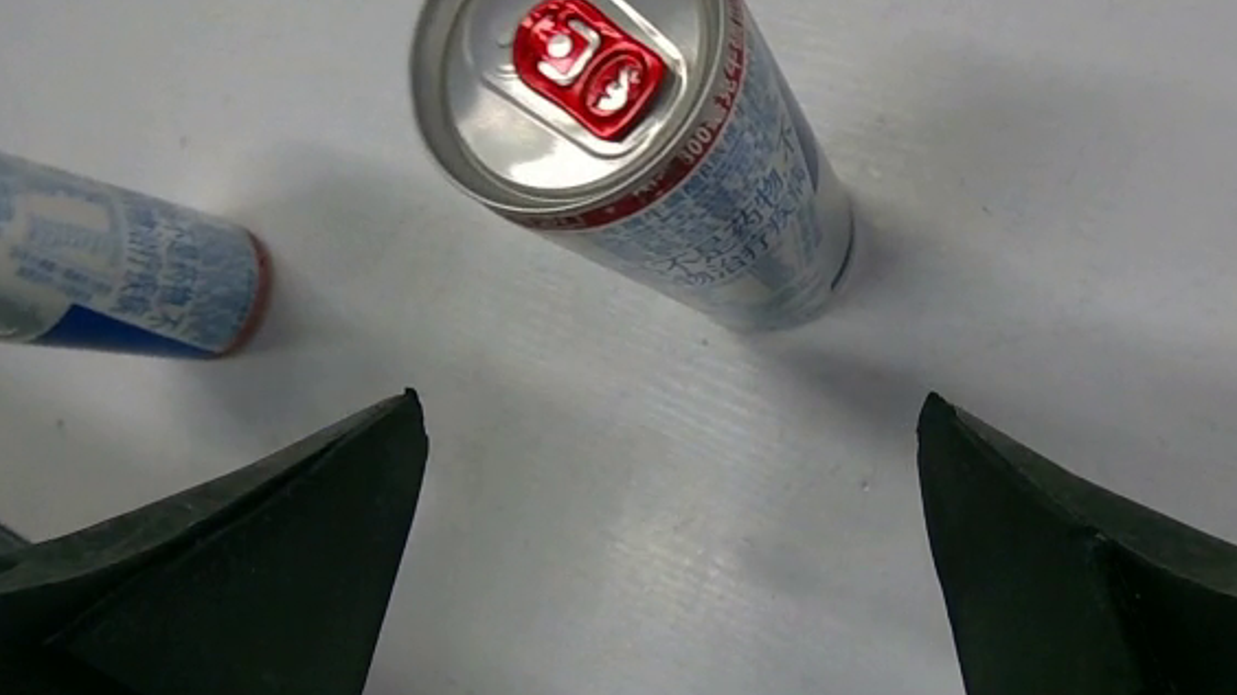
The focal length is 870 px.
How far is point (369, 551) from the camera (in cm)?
12.6
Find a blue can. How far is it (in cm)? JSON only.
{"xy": [88, 264], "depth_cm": 24.1}
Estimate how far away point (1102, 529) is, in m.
0.09
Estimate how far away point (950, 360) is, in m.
0.23
